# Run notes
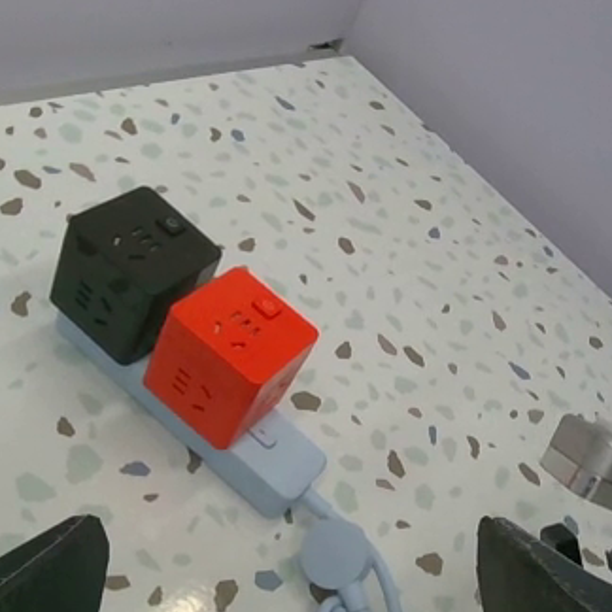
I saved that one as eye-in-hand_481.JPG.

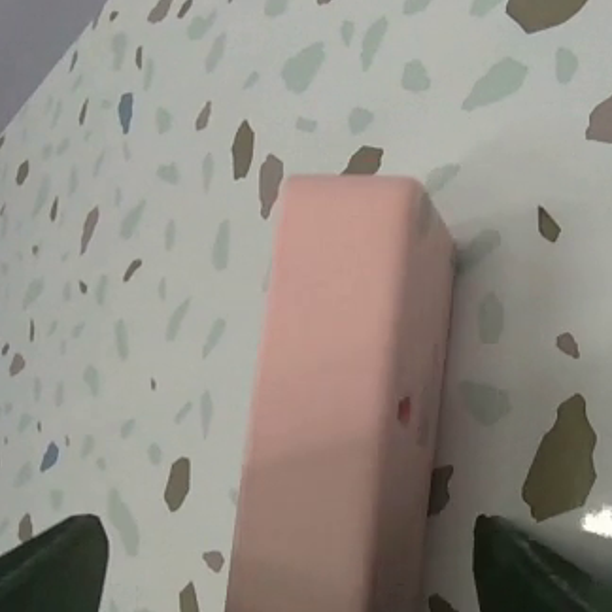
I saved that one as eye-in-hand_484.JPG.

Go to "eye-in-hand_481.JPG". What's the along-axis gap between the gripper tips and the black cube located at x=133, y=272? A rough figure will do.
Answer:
21 cm
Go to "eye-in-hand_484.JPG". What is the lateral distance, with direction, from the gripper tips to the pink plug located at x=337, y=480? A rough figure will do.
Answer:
Right 1 cm
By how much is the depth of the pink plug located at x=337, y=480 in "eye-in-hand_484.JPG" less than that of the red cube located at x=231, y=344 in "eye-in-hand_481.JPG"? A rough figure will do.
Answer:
22 cm
